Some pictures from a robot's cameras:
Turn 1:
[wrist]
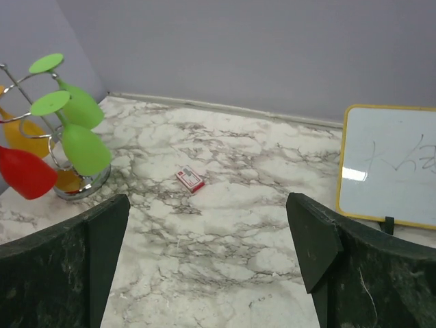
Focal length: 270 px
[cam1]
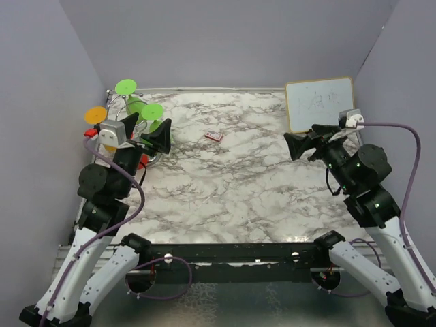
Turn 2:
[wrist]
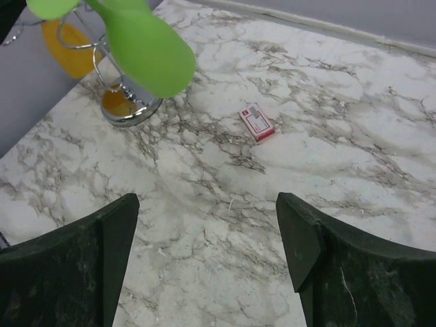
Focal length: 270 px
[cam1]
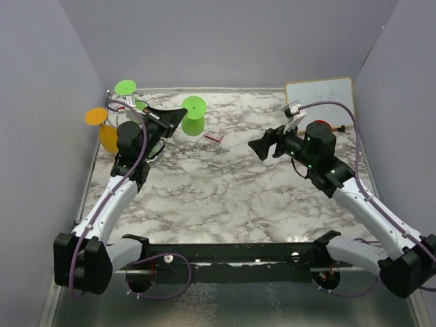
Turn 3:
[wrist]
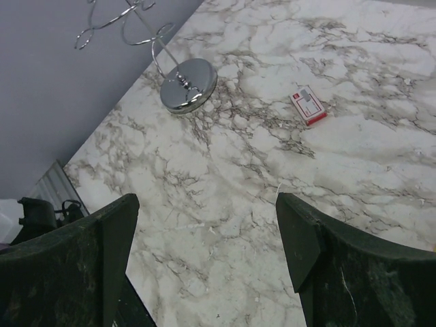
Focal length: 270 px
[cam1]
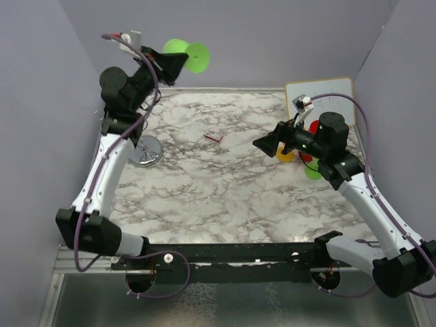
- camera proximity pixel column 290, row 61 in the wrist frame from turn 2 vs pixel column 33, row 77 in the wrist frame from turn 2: Pixel column 290, row 61 in the wrist frame from turn 2.
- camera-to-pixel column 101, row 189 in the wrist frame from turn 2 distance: 0.508 meters.
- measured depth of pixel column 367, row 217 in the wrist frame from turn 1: 0.477 meters.
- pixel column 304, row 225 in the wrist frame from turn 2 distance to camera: 0.104 meters.
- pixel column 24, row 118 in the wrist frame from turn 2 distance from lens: 0.659 meters.
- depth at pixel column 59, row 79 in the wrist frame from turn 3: 0.663 meters.
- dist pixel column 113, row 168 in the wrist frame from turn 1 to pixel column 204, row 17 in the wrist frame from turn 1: 0.437 meters.
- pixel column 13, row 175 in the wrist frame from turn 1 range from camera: 0.532 meters.
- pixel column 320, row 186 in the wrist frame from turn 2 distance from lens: 0.407 meters.
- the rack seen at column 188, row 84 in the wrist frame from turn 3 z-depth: 0.609 meters.
